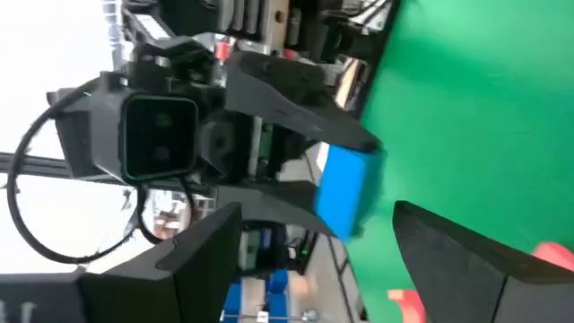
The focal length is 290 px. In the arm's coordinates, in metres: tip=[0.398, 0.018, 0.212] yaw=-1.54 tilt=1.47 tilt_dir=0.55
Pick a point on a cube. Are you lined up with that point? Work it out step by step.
Cube: pixel (350, 188)
Spot straight below the gripper: (329, 214)
Gap right in the picture ≈ 0.013 m
Gap up in the picture ≈ 0.004 m
Picture right, in the arm's axes = (cos(yaw), sin(yaw)) = (cos(-1.54), sin(-1.54)) = (0.031, -1.000)
Picture up, in the arm's axes = (-sin(yaw), cos(yaw)) = (1.000, 0.031)
Move = gap right × picture right + gap up × picture up = 0.013 × (0.031, -1.000) + 0.004 × (1.000, 0.031) = (0.004, -0.013) m
Goal = tip + move = (0.398, 0.018) + (0.004, -0.013) = (0.402, 0.005) m
Length of the move = √(0.004² + (-0.013)²) = 0.014 m
Lined up (within 0.02 m)? 0.014 < 0.02, so yes
